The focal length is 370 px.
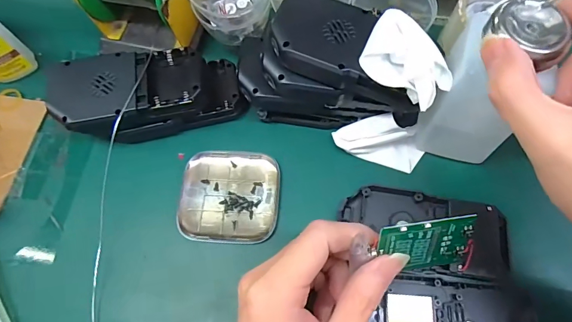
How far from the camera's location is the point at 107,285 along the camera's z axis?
26.5cm

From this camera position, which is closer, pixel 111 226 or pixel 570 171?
pixel 570 171

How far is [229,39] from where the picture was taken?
0.313 metres

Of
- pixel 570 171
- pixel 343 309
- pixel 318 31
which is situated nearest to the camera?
pixel 570 171

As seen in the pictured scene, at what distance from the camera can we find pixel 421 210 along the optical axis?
0.901 feet

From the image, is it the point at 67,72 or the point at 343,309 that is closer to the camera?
the point at 343,309

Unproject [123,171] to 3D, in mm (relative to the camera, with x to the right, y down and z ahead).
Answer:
(-119, 7, 276)

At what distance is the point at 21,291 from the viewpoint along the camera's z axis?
27.2cm

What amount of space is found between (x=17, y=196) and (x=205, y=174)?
14.8 centimetres

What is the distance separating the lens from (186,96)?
0.911 feet

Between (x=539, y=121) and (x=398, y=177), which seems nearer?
(x=539, y=121)

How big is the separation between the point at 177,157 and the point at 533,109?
0.795 ft

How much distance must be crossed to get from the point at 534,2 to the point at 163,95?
244 mm

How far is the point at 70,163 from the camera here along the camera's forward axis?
307 mm

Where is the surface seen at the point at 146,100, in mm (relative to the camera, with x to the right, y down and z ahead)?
(-102, -45, 274)

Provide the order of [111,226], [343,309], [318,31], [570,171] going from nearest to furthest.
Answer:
[570,171] → [343,309] → [318,31] → [111,226]

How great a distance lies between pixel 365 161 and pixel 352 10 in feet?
0.370

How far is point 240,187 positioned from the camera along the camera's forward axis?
28.7 centimetres

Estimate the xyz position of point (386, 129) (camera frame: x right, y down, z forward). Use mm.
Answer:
(75, -24, 272)

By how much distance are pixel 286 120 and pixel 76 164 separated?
176mm

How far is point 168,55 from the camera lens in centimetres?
28.9

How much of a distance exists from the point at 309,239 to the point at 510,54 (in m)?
0.136

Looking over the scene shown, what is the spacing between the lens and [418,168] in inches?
11.29
